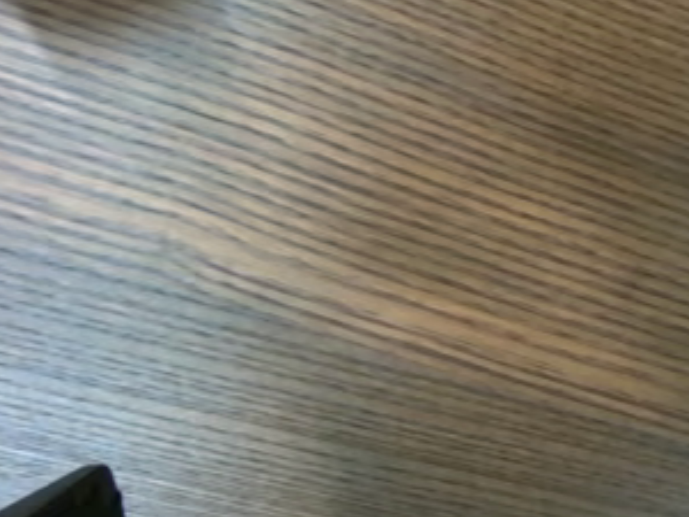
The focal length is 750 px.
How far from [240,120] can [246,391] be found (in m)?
0.05

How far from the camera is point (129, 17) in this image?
0.467 ft

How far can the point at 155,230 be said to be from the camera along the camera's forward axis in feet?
0.49

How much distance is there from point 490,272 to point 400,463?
1.76 inches

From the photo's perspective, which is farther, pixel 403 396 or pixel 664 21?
pixel 403 396

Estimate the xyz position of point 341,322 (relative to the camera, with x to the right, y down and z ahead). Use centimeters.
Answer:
(0.0, 1.3, 15.1)

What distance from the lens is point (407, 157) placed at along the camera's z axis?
0.467ft

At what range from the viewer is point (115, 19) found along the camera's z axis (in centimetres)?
14.3

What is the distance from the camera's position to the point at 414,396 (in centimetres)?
15.3

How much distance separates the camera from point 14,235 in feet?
0.51

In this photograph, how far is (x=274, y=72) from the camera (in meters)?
0.14

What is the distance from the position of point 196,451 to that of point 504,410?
63mm

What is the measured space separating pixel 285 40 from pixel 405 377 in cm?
6.9

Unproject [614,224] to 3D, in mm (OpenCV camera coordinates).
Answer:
(53, -7, 141)

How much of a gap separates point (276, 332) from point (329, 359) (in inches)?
0.46

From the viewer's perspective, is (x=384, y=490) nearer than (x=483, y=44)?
No

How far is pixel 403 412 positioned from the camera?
0.15 metres

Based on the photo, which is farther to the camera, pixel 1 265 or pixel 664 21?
pixel 1 265

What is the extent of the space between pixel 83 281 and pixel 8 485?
0.05 metres

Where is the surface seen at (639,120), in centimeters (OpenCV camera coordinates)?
(5.6, -2.7, 13.5)

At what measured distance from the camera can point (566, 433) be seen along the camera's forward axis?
0.15m
